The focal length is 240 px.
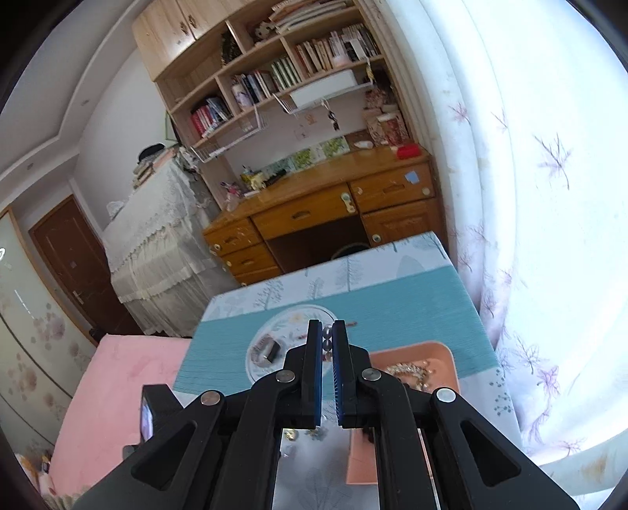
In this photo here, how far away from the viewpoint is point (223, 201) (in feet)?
4.606

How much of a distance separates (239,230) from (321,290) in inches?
31.26

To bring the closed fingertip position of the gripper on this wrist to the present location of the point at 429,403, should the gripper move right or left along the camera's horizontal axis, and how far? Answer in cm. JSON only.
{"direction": "right", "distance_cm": 3.4}

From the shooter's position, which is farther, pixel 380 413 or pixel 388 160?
pixel 388 160

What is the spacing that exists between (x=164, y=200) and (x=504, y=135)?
5.452 ft

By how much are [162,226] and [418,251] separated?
1477 millimetres

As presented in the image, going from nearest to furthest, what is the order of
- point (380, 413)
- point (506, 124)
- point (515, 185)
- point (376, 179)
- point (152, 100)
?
point (380, 413) → point (506, 124) → point (515, 185) → point (376, 179) → point (152, 100)

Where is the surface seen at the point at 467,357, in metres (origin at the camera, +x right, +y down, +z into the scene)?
(0.218, 0.134, 0.302)

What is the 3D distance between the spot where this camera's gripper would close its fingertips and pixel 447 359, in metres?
0.257

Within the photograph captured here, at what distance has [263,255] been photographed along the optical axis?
1280 millimetres

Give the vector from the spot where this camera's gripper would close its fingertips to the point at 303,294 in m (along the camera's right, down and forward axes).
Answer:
(-0.050, 0.024, 0.450)

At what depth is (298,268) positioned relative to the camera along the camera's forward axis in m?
1.294

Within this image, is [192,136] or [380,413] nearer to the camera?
[380,413]

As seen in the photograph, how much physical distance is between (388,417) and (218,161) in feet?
5.681

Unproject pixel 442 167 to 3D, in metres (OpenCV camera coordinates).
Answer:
(0.336, -0.290, 0.579)

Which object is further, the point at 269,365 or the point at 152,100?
the point at 152,100

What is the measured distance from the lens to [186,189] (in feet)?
4.060

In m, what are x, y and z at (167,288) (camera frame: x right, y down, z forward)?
(-1.114, 0.132, 1.449)

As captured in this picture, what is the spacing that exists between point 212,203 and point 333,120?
0.912 metres

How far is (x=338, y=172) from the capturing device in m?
1.051

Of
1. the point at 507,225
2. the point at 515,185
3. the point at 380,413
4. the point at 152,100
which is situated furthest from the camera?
the point at 152,100

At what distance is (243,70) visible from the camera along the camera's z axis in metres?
0.999

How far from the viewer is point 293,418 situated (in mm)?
63

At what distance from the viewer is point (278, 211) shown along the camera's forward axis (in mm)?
1085

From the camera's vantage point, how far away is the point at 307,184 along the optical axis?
3.582 ft

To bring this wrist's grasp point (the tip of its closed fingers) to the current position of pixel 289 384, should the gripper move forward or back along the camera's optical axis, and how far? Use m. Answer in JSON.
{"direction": "back", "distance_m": 0.057}

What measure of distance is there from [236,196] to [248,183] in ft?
0.541
